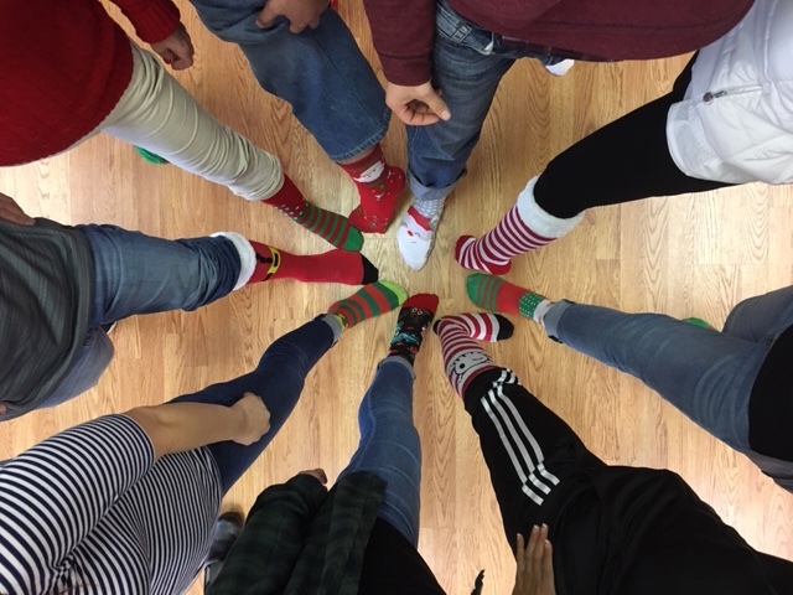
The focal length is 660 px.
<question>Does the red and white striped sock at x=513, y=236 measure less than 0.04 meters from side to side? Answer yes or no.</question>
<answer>no</answer>
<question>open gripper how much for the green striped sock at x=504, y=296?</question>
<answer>0.08 meters</answer>
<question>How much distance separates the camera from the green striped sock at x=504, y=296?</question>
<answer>1.67 meters</answer>
